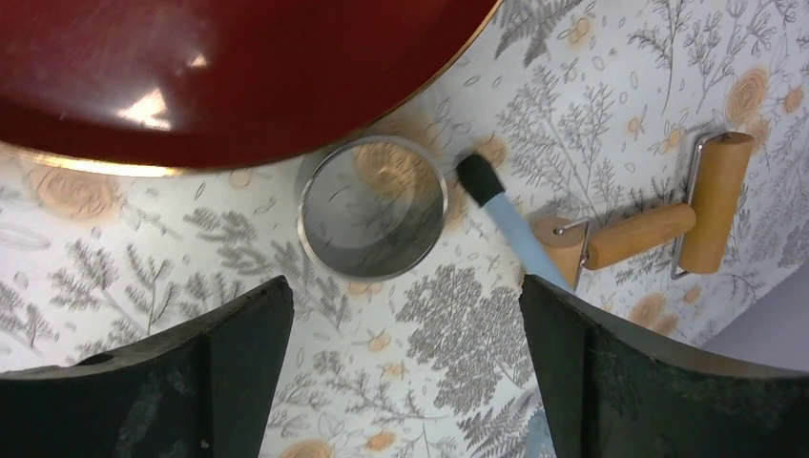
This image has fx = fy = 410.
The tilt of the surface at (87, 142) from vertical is 24 degrees.
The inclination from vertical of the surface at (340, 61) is 86 degrees.
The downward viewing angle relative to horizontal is 58 degrees.
